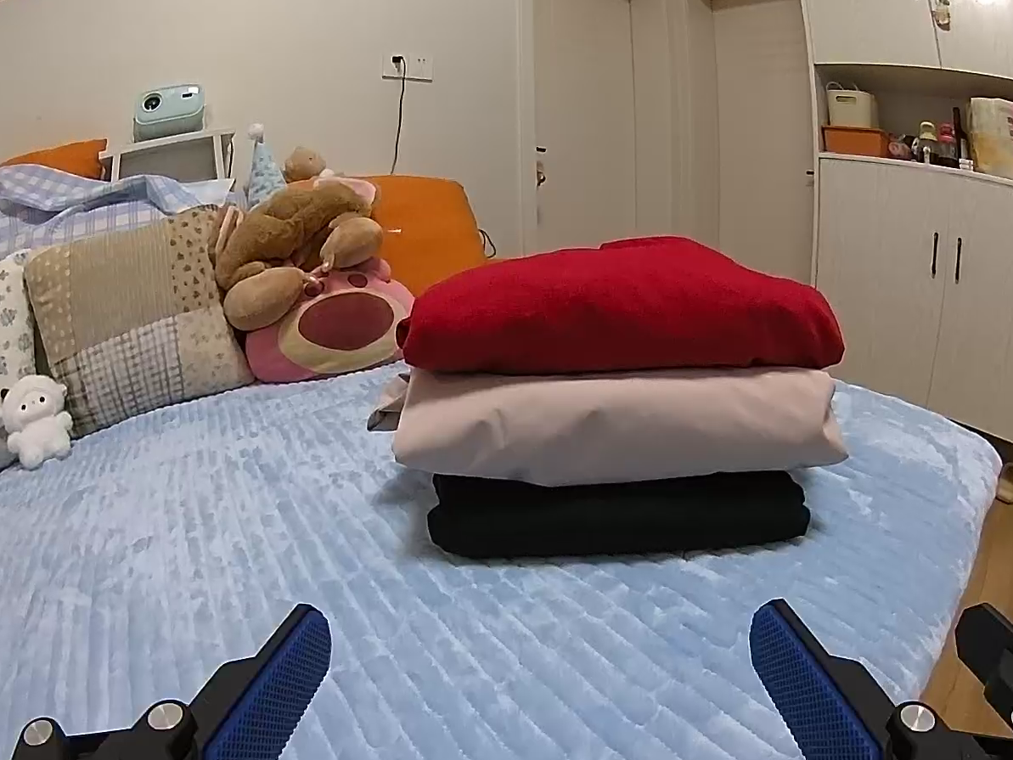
A crop window starts centred on the image; to move it farther from the red cloth @ 659,303, should it slide left or right?
left
Scanning this image left to right, as in English, would you reach the red cloth @ 659,303 after or before the centre?
after
